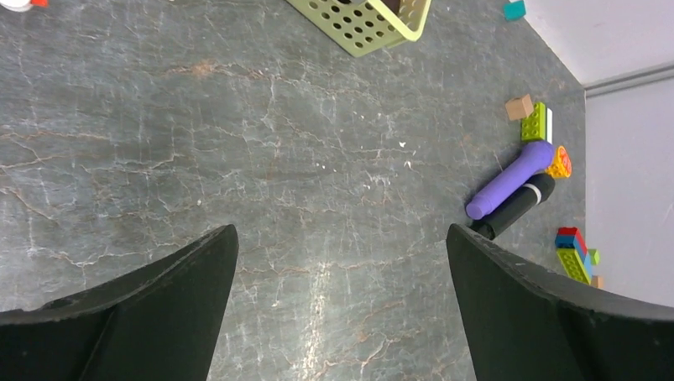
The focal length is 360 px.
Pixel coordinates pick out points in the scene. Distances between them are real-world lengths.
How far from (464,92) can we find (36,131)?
18.84 inches

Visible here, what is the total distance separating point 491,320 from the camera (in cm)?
10.3

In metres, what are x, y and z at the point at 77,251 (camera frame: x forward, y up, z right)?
(0.229, -0.038, -0.162)

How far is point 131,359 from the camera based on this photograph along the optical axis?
7.6 cm

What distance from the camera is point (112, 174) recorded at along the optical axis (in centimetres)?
24.3

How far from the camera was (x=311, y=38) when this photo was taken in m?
0.353

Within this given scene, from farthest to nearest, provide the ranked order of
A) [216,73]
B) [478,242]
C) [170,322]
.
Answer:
[216,73], [478,242], [170,322]

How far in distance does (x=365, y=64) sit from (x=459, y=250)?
1.014ft

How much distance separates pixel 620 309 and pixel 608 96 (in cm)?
100.7

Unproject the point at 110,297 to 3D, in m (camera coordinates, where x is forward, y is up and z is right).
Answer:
(0.079, -0.023, -0.049)

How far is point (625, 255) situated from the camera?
28.77 inches

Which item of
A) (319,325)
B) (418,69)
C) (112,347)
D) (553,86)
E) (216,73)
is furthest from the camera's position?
(553,86)

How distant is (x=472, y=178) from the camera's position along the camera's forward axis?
1.663ft

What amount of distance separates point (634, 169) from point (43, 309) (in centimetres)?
98.4

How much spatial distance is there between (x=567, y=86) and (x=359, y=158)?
64.8 centimetres

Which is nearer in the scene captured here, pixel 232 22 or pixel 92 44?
pixel 92 44

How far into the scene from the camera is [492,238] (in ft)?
1.586

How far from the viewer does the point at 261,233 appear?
30.5cm

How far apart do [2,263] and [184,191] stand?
106 millimetres

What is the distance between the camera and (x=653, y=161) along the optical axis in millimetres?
738

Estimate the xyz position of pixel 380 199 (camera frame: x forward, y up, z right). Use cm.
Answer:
(39.4, -1.0, 4.8)

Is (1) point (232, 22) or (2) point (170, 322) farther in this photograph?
(1) point (232, 22)

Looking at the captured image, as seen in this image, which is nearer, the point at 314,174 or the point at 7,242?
the point at 7,242
